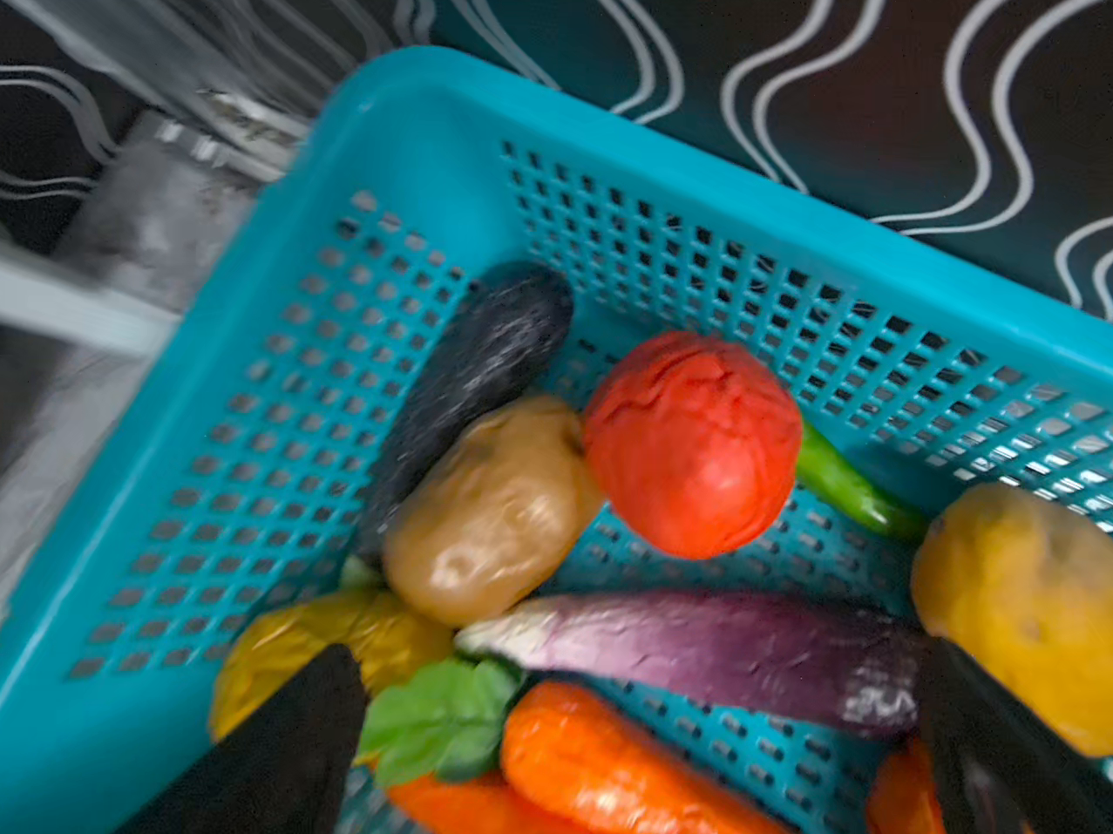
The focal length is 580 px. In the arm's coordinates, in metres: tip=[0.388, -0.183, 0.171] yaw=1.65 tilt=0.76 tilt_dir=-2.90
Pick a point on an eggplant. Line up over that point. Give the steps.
Eggplant: pixel (770, 653)
Spot straight below the gripper: (688, 590)
Gap right in the picture ≈ 0.028 m
Gap up in the picture ≈ -0.017 m
Picture right, in the arm's axes = (cos(yaw), sin(yaw)) = (cos(1.65), sin(1.65)) = (-0.079, 0.997)
Picture up, in the arm's axes = (-sin(yaw), cos(yaw)) = (-0.997, -0.079)
Move = gap right × picture right + gap up × picture up = 0.028 × (-0.079, 0.997) + (-0.017) × (-0.997, -0.079) = (0.015, 0.029) m
Target = tip + move = (0.388, -0.183) + (0.015, 0.029) = (0.403, -0.154) m
Length of the move = √(0.015² + 0.029²) = 0.033 m
Lined up before the move (within 0.02 m)? 0.033 ≥ 0.02, so no
